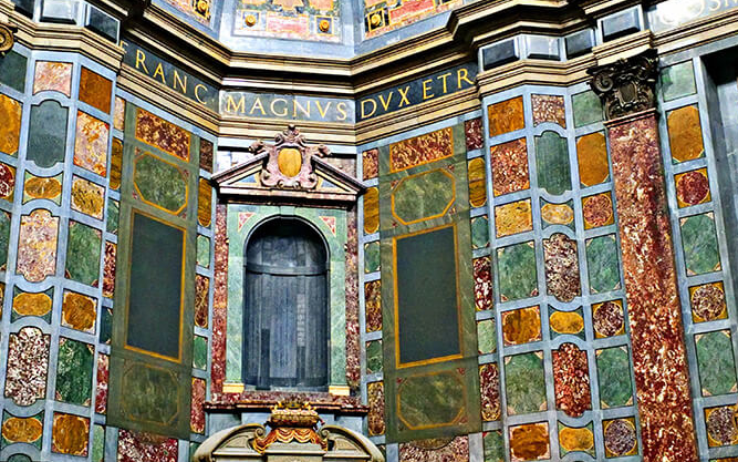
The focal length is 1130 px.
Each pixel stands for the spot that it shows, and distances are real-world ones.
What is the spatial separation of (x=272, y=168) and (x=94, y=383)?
15.1ft

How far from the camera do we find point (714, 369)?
45.2ft

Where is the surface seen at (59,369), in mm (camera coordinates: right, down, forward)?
(-3676, 1641, 13278)

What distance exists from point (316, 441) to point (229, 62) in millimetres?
5858

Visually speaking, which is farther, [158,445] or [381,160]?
[381,160]

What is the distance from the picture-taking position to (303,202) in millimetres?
16862

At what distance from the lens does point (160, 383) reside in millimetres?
14776

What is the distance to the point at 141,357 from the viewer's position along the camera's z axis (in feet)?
47.6

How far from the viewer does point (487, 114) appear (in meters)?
15.9

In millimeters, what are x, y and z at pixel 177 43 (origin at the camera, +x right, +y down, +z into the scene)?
(-2773, -2706, 16255)

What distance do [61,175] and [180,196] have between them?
91.8 inches

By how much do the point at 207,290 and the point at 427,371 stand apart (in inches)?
131

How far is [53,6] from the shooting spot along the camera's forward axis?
1458 cm

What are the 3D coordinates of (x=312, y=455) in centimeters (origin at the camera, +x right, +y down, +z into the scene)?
(-75, 296, 1492)

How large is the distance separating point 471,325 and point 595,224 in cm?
214

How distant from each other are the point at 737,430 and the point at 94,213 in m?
8.19

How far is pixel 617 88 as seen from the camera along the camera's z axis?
15.2 meters

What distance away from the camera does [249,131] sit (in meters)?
17.0

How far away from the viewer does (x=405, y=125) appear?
17019 mm
